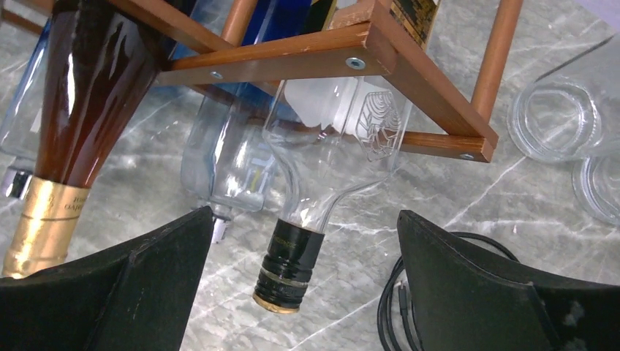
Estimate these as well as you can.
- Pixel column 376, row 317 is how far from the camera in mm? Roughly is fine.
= 324
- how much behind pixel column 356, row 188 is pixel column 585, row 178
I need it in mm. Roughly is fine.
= 151
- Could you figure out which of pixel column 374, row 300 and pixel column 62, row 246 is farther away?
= pixel column 374, row 300
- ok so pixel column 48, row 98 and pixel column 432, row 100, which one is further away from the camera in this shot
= pixel column 48, row 98
